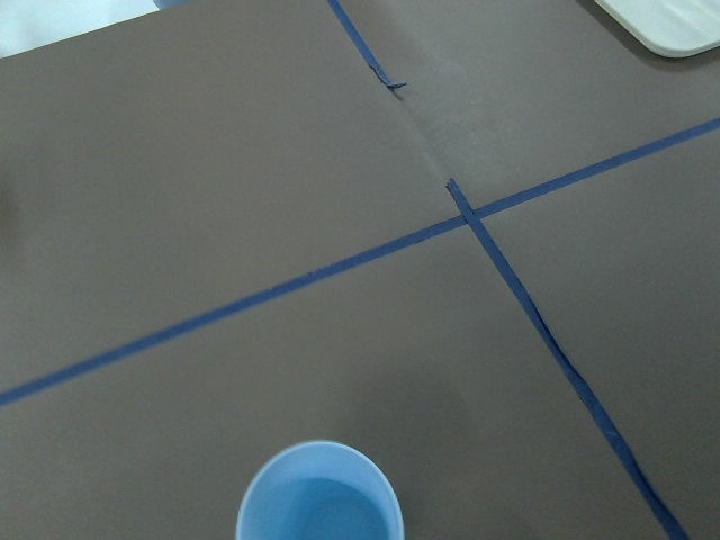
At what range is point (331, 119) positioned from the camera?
1.585ft

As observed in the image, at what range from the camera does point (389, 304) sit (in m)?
0.384

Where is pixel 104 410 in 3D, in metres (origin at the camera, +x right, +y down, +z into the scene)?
(-0.177, 0.095, 0.361)

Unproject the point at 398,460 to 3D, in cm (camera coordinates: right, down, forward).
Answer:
(2.4, 11.8, 32.9)

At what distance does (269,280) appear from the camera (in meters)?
0.402

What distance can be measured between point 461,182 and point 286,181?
14.9 centimetres

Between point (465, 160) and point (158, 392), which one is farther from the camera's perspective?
point (465, 160)

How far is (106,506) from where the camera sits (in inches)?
12.96

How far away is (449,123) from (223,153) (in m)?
0.205

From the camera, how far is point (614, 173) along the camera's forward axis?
0.428 metres

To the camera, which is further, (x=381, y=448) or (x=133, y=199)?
(x=133, y=199)

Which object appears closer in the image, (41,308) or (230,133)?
(41,308)

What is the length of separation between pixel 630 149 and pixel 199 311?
375mm

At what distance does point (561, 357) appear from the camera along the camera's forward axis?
35.4 centimetres

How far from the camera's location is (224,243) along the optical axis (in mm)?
423

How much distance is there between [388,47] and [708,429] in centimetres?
42.7

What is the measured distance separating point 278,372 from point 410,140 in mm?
235

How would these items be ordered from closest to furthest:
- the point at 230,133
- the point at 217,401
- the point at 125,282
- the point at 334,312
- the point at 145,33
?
1. the point at 217,401
2. the point at 334,312
3. the point at 125,282
4. the point at 230,133
5. the point at 145,33

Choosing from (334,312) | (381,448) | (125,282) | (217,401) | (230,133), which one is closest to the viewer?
(381,448)

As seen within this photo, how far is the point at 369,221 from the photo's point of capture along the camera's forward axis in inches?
16.66

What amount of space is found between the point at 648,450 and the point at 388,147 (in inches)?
11.86

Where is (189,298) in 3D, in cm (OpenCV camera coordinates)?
(-13.1, 2.0, 40.0)

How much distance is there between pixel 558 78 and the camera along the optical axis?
0.488 m
